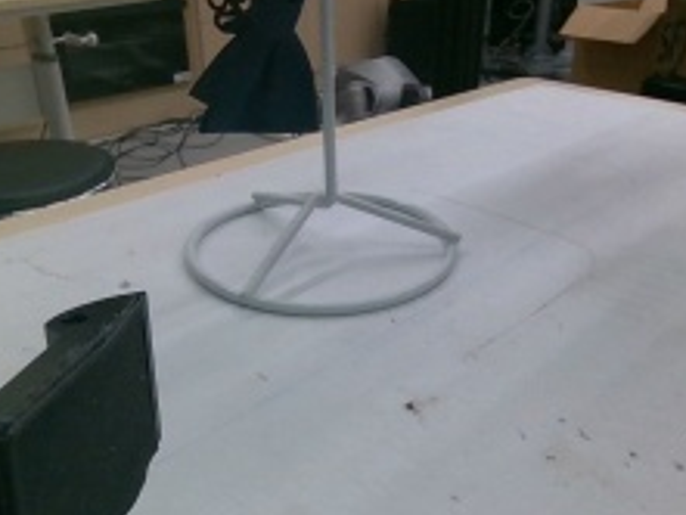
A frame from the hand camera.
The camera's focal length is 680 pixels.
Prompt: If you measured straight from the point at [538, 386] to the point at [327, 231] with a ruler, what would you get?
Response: That's roughly 162 millimeters.

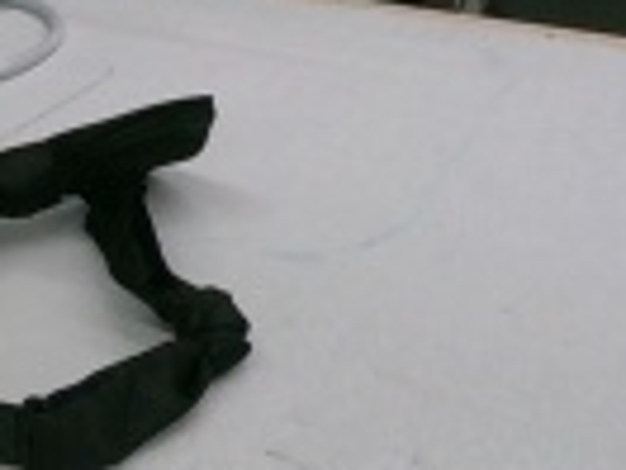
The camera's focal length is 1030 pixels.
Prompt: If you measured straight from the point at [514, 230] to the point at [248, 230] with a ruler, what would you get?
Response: That's roughly 68 millimeters.

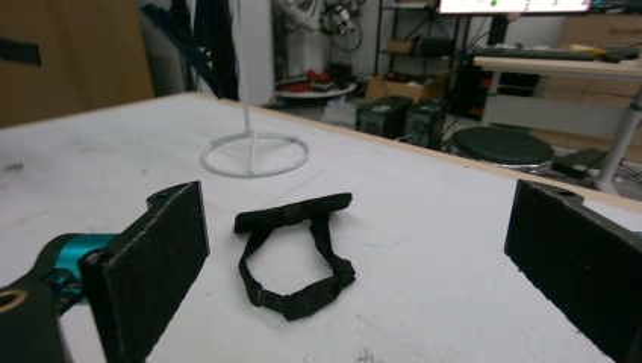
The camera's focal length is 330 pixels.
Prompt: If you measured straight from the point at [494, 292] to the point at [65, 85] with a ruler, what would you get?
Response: That's roughly 2152 millimeters.

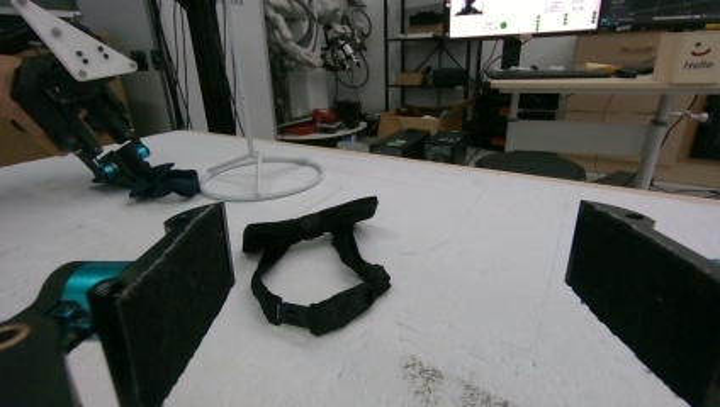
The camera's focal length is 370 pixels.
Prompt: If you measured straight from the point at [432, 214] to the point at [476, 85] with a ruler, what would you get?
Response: That's roughly 2795 millimeters.

